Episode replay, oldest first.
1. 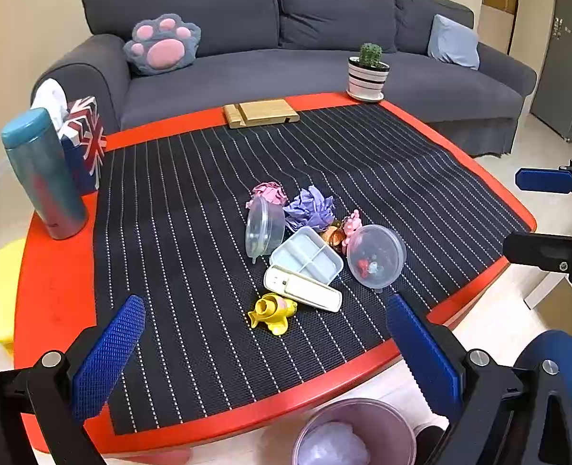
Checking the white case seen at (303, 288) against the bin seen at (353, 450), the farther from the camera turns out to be the bin.
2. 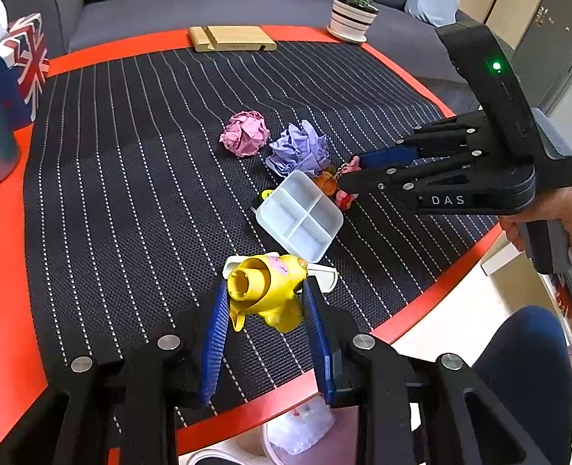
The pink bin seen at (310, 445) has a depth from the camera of nineteen inches.
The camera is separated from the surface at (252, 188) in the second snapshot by ten inches.
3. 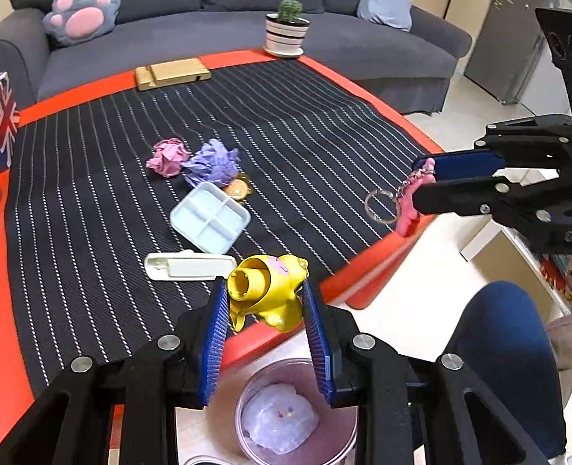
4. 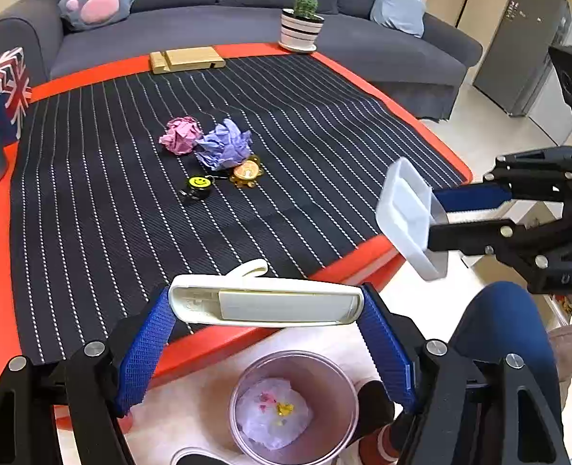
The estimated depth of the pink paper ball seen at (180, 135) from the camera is eleven inches.
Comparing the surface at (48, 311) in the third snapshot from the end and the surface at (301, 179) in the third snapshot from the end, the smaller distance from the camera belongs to the surface at (48, 311) in the third snapshot from the end.
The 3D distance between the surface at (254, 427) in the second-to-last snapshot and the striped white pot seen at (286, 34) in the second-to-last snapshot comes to thirty-three inches.
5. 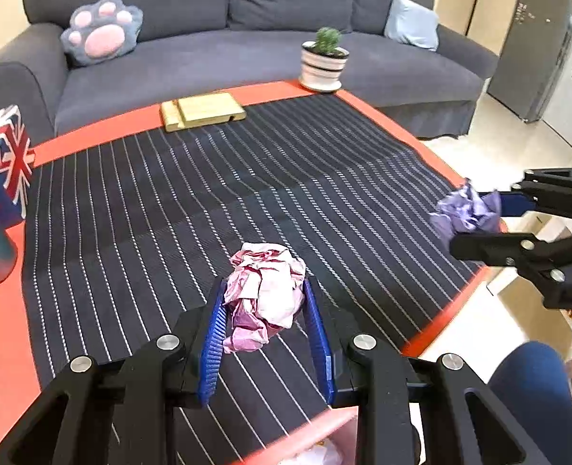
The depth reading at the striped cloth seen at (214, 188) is thirteen inches.
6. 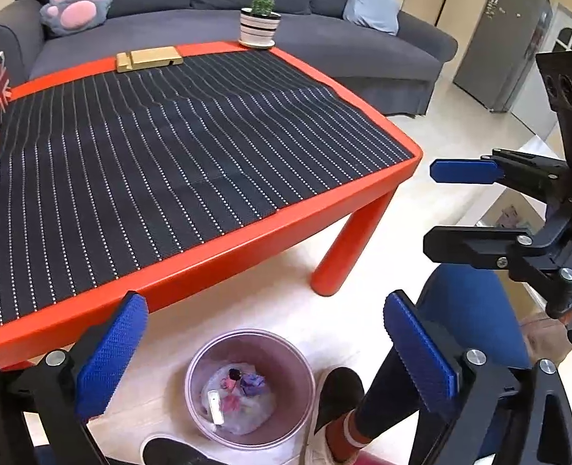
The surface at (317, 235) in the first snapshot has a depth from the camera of eleven inches.
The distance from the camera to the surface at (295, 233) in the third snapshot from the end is ten inches.
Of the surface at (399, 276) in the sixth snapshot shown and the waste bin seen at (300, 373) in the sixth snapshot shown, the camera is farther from the surface at (399, 276) in the sixth snapshot shown.
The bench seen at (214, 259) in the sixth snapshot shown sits ten inches from the camera.
